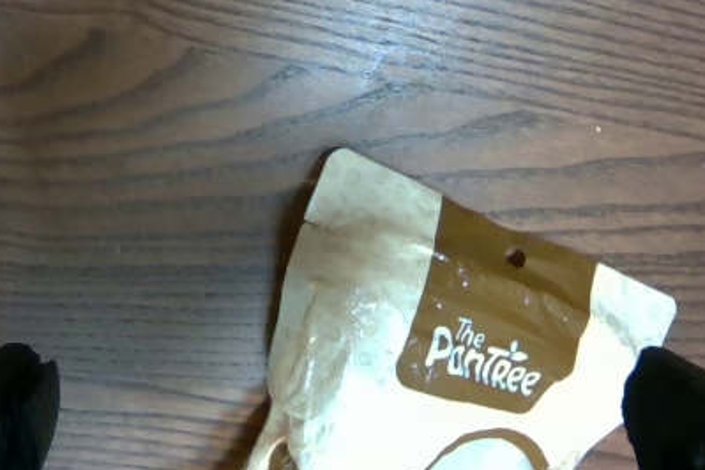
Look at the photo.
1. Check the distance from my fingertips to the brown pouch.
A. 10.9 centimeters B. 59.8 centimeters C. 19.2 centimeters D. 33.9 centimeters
A.
